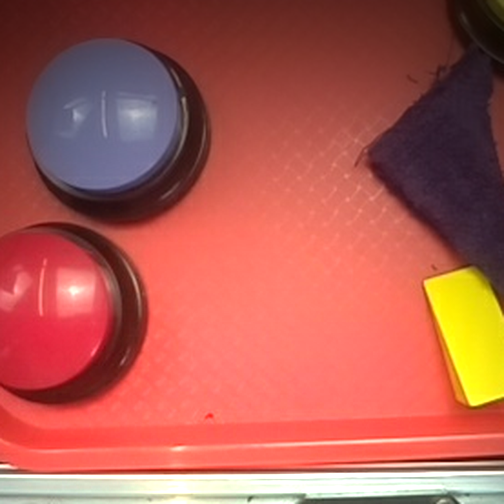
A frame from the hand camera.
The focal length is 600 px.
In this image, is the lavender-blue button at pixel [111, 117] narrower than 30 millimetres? nope
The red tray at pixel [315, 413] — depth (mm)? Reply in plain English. The camera is 286 millimetres from the red tray at pixel [315, 413].
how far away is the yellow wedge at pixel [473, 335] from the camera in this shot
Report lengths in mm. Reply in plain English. Estimated at 276 millimetres.
